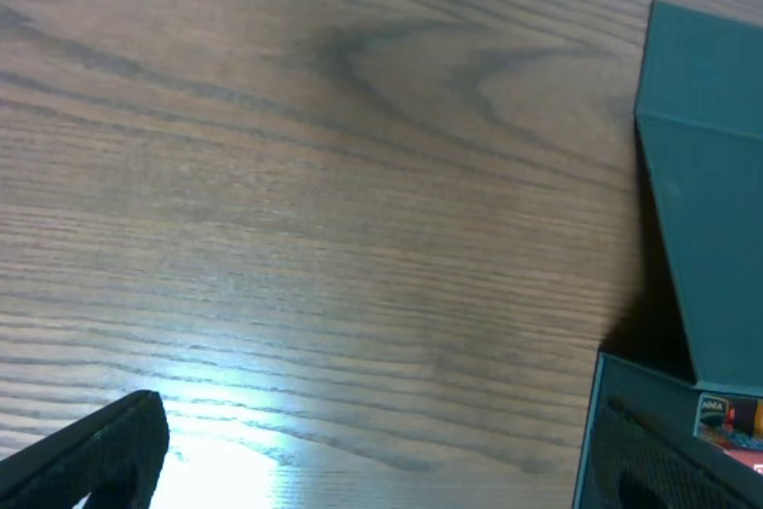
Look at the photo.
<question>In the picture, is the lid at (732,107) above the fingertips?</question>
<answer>yes</answer>
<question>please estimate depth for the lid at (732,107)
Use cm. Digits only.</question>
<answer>32.4</answer>
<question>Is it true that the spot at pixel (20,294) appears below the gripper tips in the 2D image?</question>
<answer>no</answer>
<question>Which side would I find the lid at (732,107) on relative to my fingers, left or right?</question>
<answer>right</answer>
